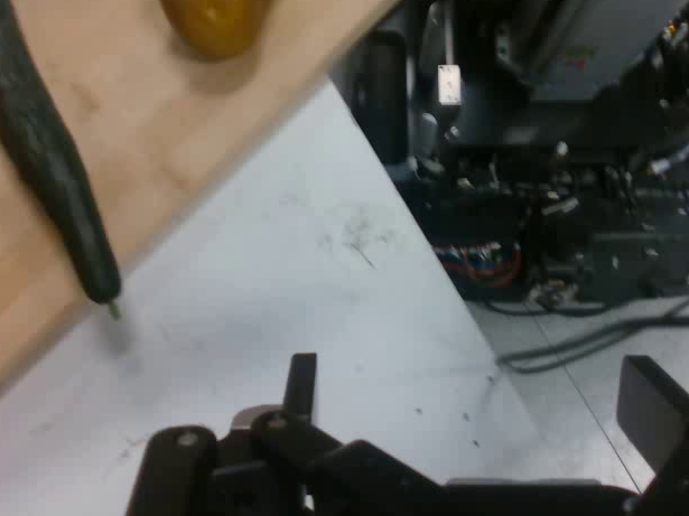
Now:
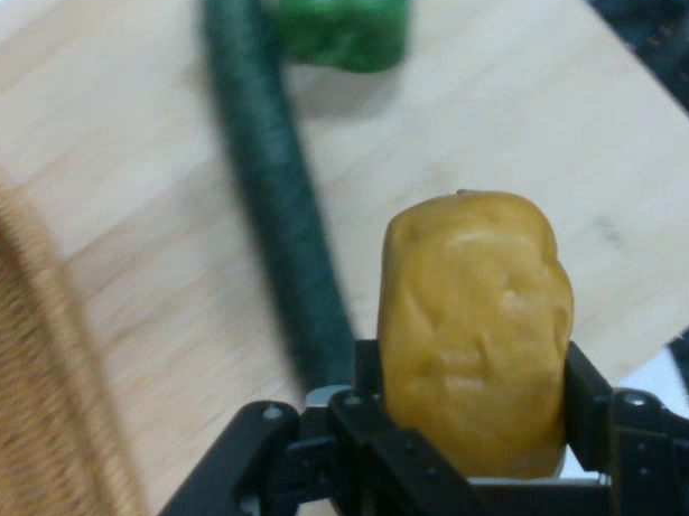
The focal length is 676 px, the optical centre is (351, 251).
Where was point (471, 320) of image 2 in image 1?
out of view
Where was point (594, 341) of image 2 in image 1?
[263, 80]
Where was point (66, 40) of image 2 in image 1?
out of view
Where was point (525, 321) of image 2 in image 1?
out of view
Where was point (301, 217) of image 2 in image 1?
out of view
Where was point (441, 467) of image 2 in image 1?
on the gripper
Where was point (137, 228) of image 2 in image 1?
out of view
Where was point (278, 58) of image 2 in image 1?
out of view
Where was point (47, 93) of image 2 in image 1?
out of view
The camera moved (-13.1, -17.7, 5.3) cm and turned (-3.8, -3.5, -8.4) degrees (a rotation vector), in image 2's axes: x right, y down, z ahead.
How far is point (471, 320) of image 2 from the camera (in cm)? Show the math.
Match in image 1: out of view, so can't triangulate
Depth ≈ 15.1 cm
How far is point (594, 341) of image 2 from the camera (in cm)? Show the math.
Match in image 1: (263, 80)
Lens distortion: small
Without the rotation = (263, 80) rotated by (3.8, 3.5, 8.4) degrees = (333, 24)
Shift in y = 24 - 341 = -317 px
Pixels from centre = 24 - 251 = -227 px
Depth = (focal length * move down - pixels from centre * move ahead) / shift = (676 * (-17.7) - (-227) * 5.3) / (-317) = (-11965.2 - (-1203.1)) / (-317) = -10762.1 / (-317) = 33.9 cm
